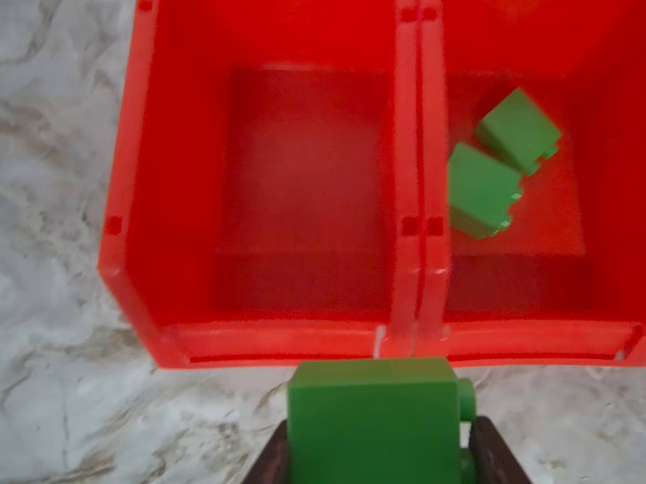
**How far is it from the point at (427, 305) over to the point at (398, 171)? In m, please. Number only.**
0.052

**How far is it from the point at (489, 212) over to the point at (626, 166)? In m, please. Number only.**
0.072

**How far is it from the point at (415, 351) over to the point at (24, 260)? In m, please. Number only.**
0.226

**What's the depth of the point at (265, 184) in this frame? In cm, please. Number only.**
23.2

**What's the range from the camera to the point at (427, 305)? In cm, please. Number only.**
14.8

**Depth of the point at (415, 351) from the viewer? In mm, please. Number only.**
169

